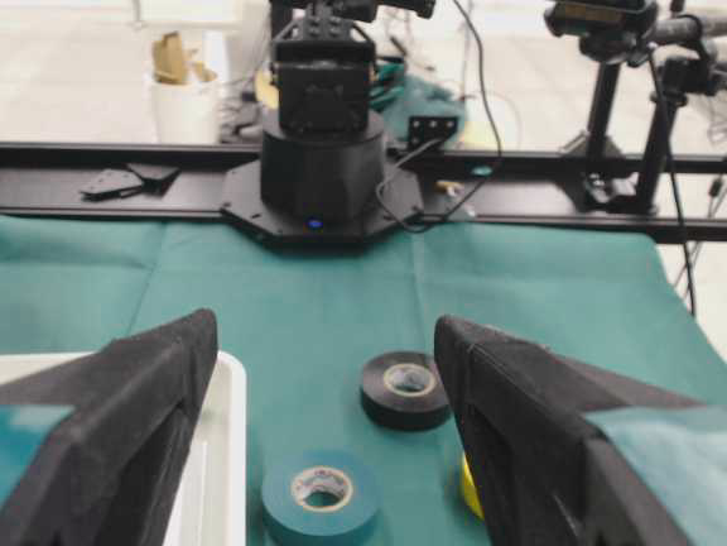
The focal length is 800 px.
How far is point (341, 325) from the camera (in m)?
0.685
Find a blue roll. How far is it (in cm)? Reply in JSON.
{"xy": [318, 493], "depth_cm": 50.8}
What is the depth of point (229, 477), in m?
0.460
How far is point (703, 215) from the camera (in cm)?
91.3
